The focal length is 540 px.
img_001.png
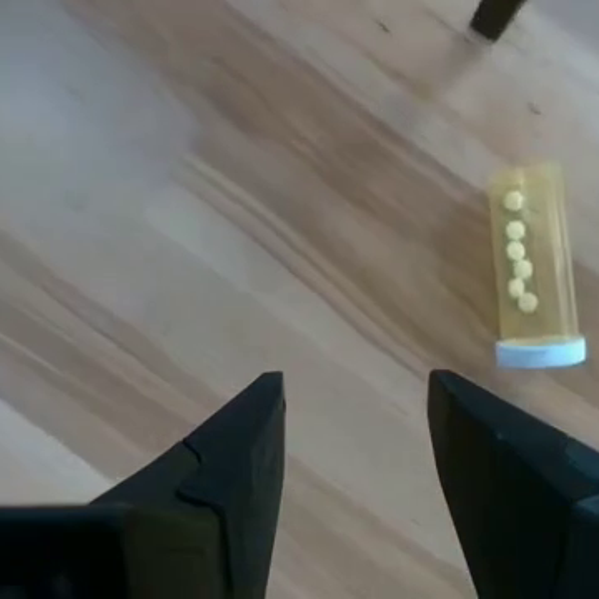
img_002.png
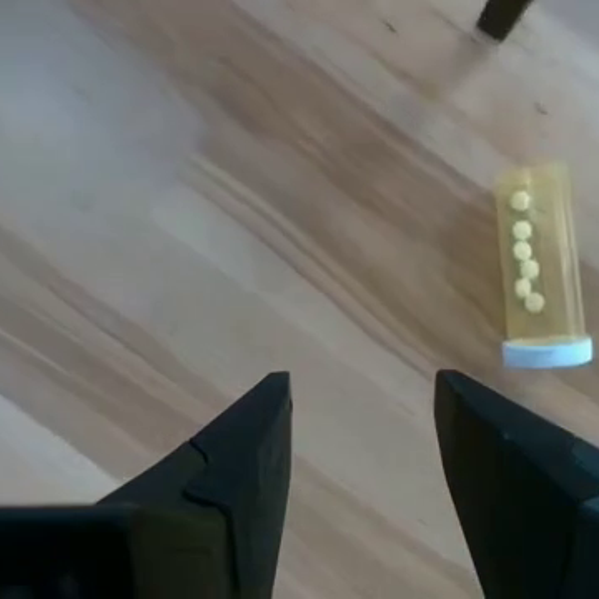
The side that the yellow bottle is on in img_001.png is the right.
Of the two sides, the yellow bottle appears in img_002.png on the right.
